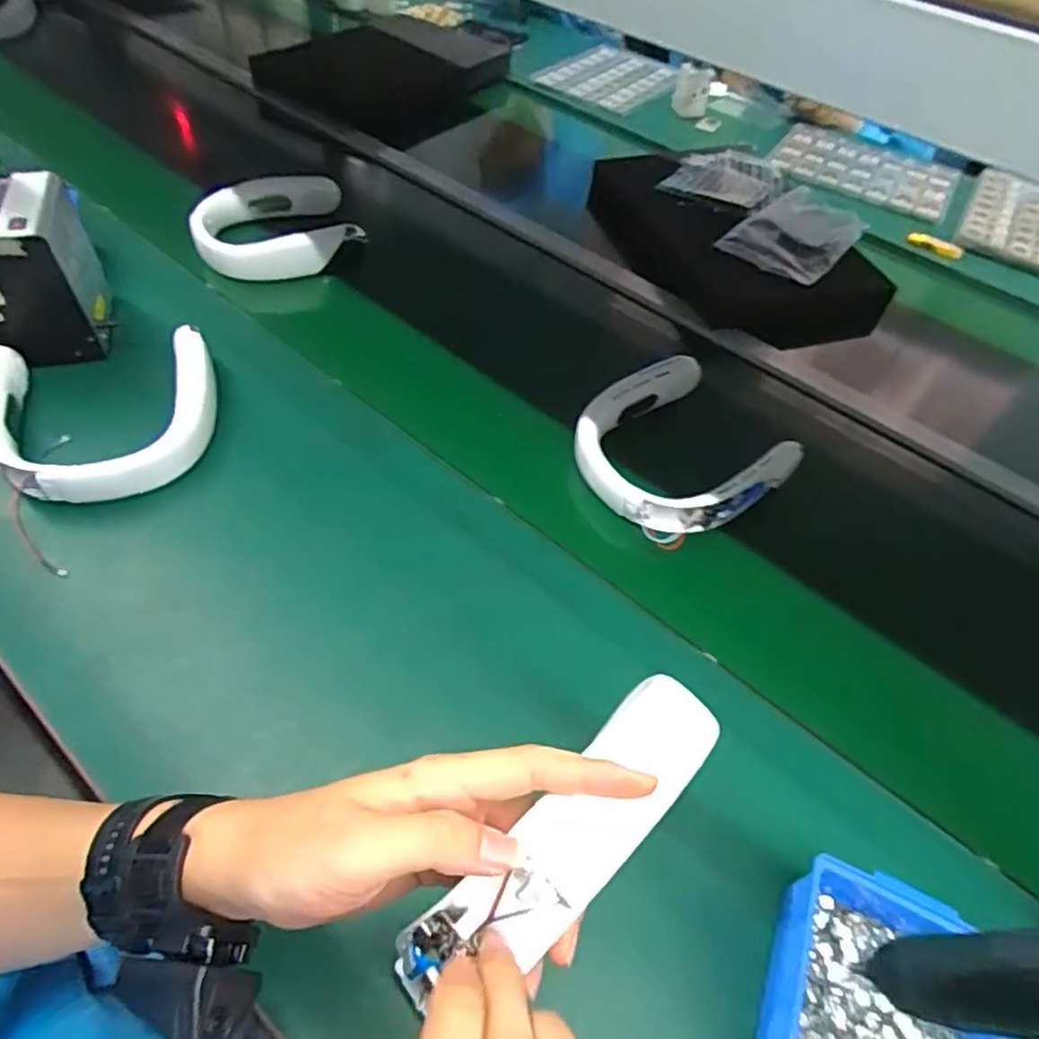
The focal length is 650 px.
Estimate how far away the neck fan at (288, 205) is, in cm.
84.6
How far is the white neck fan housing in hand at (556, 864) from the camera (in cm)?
30.0
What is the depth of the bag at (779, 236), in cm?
92.8
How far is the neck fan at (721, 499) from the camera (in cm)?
67.5
